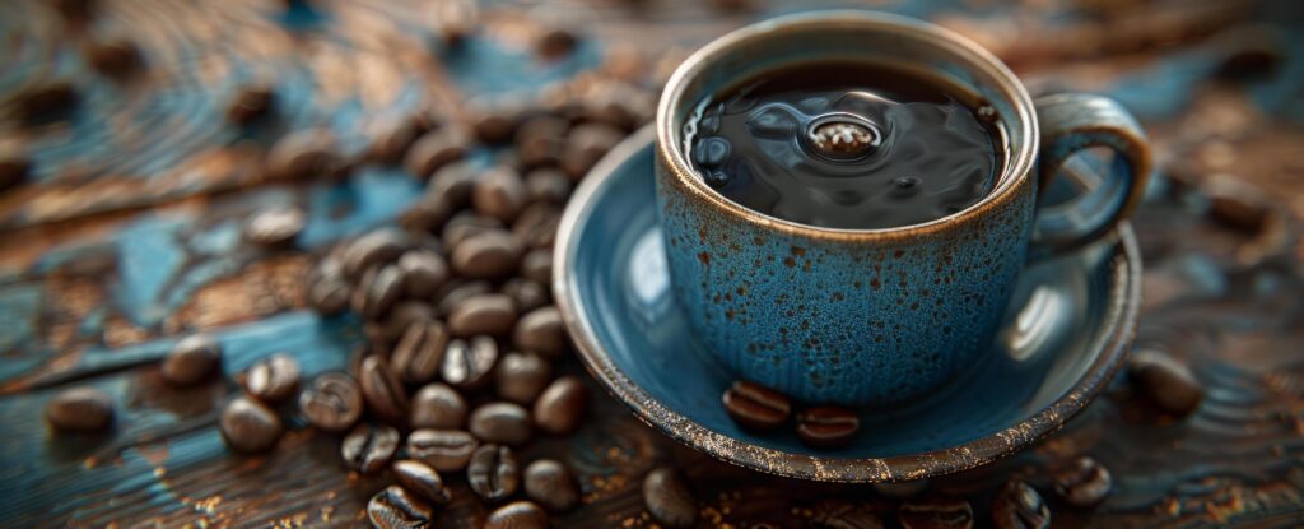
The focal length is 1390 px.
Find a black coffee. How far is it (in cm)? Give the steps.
Location: (846, 147)
Opposite edges: (684, 137), (999, 152)
Span in the image = √((999 − 684)² + (152 − 137)²) = 315 px
Real span ≈ 6.6 cm
Depth = focal length × real span ÷ span in the image = 1390 × 6.6 ÷ 315 = 29.1 cm
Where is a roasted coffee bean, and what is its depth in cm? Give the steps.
Location: (1165, 381)
Opposite edges: (1132, 356), (1198, 407)
Span in the image = √((1198 − 1132)² + (407 − 356)²) = 83 px
Real span ≈ 2.0 cm
Depth = focal length × real span ÷ span in the image = 1390 × 2.0 ÷ 83 = 33.5 cm
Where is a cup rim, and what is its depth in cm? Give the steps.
Location: (857, 22)
Opposite edges: (656, 114), (1034, 121)
Span in the image = √((1034 − 656)² + (121 − 114)²) = 378 px
Real span ≈ 7.9 cm
Depth = focal length × real span ÷ span in the image = 1390 × 7.9 ÷ 378 = 29.1 cm
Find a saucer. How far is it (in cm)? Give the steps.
Location: (892, 440)
Opposite edges: (558, 305), (1105, 383)
Span in the image = √((1105 − 558)² + (383 − 305)²) = 553 px
Real span ≈ 11.9 cm
Depth = focal length × real span ÷ span in the image = 1390 × 11.9 ÷ 553 = 29.9 cm
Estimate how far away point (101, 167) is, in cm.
40.6
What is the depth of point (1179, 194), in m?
0.383
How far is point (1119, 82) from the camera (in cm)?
42.6
